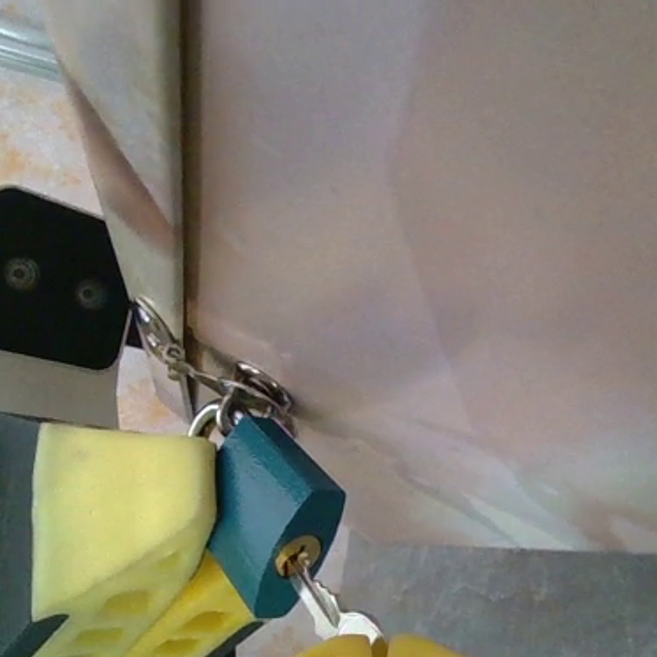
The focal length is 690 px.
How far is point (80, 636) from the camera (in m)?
0.127
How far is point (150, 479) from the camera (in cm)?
11.6
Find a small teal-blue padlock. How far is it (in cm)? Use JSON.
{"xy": [279, 504], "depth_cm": 10.5}
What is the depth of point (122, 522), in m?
0.116
